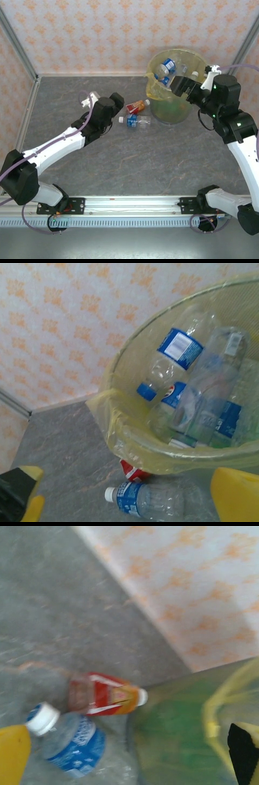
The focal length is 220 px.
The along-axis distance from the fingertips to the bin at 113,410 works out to 17.2 centimeters.
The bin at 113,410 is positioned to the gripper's right.
